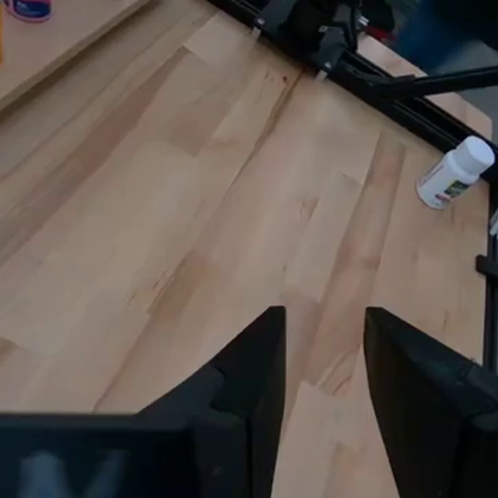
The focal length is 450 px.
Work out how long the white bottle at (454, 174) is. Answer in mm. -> 101mm
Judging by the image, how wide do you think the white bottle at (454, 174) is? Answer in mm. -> 46mm
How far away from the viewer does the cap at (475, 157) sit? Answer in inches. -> 21in
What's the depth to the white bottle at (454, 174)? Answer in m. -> 0.55m
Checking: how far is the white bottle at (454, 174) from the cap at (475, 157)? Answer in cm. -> 3cm
